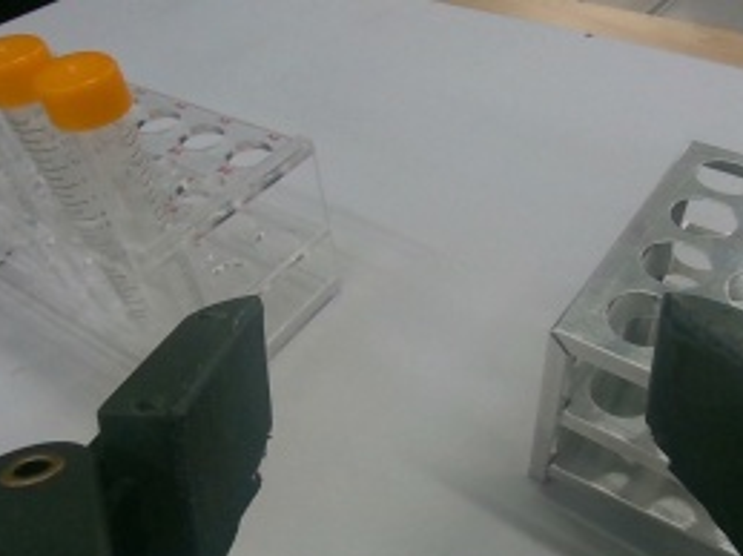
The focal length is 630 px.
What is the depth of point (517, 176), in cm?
32.2
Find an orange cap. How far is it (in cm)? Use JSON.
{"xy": [84, 93], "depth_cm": 15.0}
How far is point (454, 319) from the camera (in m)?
0.258
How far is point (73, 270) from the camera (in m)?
0.233
